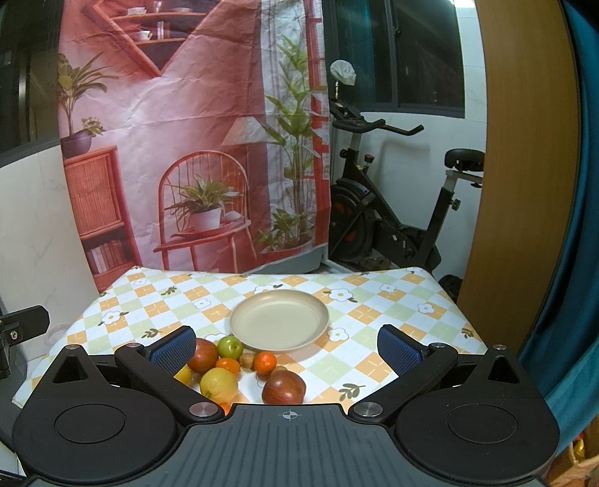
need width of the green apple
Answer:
Approx. 4.6 cm.
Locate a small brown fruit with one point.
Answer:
(x=246, y=360)
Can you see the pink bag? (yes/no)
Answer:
No.
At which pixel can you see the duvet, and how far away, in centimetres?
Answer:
Not in view.
